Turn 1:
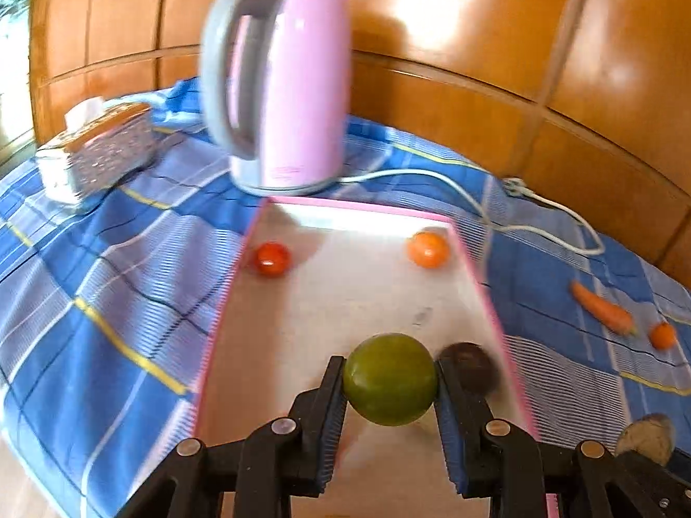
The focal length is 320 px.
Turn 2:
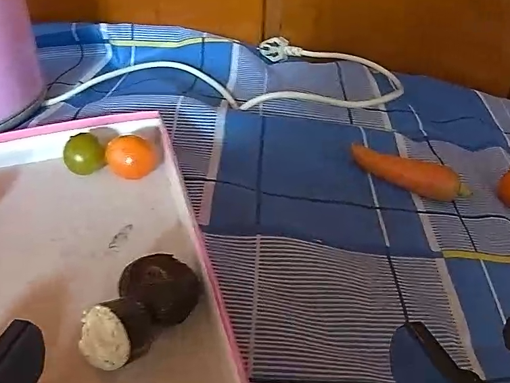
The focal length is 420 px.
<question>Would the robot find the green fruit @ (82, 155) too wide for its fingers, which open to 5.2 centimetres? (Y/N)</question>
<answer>N.</answer>
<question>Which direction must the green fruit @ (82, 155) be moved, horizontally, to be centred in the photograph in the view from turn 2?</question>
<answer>Right.</answer>
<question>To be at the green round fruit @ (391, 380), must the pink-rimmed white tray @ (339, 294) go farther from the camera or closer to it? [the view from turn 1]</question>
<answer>Closer.</answer>
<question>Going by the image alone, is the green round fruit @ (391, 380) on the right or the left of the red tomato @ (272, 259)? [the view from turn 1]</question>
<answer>Right.</answer>
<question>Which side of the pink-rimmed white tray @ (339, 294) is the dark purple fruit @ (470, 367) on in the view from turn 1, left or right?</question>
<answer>Right.</answer>
